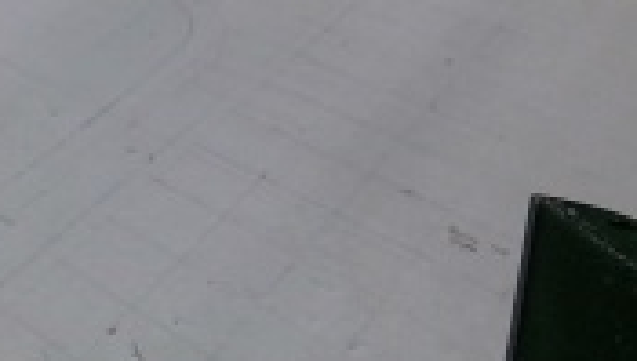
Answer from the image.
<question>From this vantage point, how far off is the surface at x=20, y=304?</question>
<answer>Estimated at 18.5cm.</answer>
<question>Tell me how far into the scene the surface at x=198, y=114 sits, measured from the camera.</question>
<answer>Somewhere near 24.9cm.</answer>
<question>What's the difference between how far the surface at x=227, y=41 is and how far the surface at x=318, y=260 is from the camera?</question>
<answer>Close to 7.2cm.</answer>
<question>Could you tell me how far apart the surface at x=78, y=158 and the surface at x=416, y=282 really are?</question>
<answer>Straight line: 10.2cm.</answer>
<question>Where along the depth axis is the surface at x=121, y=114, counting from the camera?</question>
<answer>I'd estimate 24.5cm.</answer>
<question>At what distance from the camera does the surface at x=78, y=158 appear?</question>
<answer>The surface at x=78, y=158 sits about 22.7cm away.</answer>
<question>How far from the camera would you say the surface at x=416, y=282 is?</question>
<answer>Roughly 21.0cm from the viewpoint.</answer>
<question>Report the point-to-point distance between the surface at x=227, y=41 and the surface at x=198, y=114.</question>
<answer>I'd say 4.3cm.</answer>
